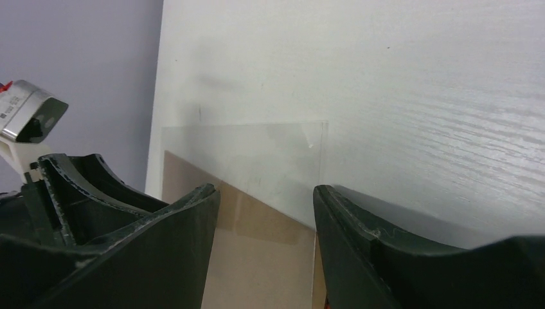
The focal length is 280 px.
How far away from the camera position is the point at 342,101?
142 millimetres

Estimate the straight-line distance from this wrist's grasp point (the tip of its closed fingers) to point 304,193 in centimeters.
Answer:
2.7

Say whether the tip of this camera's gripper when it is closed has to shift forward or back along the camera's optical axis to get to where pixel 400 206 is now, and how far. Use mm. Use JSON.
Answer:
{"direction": "back", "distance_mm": 33}

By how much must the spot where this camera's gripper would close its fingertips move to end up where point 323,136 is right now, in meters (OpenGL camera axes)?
(0.032, 0.028, -0.003)

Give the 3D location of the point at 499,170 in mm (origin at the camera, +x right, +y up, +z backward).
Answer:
(75, -5, -90)

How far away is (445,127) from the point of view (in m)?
0.103

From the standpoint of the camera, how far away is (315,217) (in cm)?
15.0

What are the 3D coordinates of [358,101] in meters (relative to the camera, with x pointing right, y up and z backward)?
(0.043, 0.025, -0.134)

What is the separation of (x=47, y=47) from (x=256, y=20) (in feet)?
1.145

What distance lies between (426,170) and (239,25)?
18.9cm

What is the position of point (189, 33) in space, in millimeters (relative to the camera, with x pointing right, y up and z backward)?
(-94, 141, -325)

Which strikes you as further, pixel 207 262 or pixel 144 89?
pixel 144 89

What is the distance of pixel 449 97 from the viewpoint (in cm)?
10.2

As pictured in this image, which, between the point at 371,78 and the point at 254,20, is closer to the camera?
the point at 371,78

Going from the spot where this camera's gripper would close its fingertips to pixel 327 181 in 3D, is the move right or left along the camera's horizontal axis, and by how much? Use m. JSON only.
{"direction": "right", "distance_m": 0.033}

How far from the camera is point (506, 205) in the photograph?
0.088 meters

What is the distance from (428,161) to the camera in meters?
0.108

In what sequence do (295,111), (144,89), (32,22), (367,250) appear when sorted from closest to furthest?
1. (367,250)
2. (295,111)
3. (32,22)
4. (144,89)

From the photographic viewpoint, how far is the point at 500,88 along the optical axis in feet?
0.296

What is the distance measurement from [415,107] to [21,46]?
0.484 m

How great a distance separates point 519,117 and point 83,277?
4.77 inches

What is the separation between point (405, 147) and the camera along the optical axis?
0.378 feet

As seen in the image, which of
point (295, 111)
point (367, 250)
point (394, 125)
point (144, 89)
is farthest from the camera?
point (144, 89)

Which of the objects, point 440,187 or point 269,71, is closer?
point 440,187

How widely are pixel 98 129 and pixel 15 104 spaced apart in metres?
0.268

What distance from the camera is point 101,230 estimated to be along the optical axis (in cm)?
21.0

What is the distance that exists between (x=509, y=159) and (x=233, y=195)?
0.591ft
